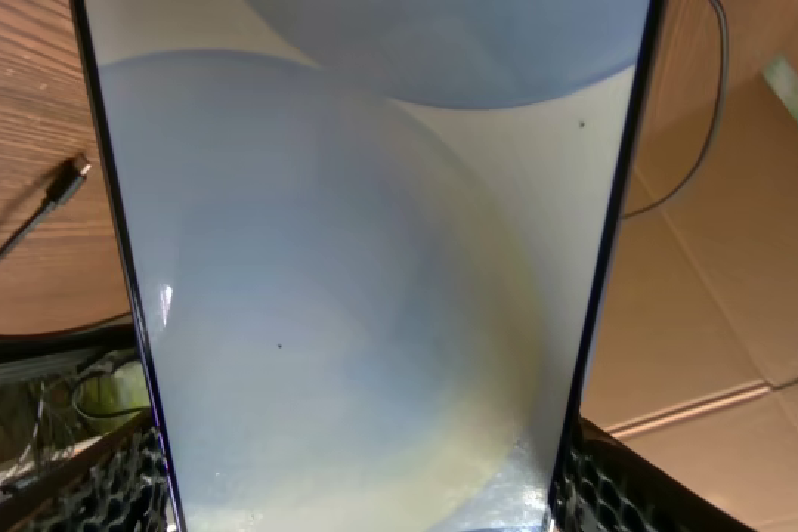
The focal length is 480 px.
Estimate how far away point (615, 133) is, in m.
0.068
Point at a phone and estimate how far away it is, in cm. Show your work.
Location: (368, 148)
Edges: (124, 266), (608, 266)
Size in pixels = 608 - 124 = 484 px
True size ~ 7.8 cm
Distance = focal length * true size / size in pixels = 480 * 7.8 / 484 = 7.7 cm
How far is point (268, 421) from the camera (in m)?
0.087
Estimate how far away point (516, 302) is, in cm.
7.9
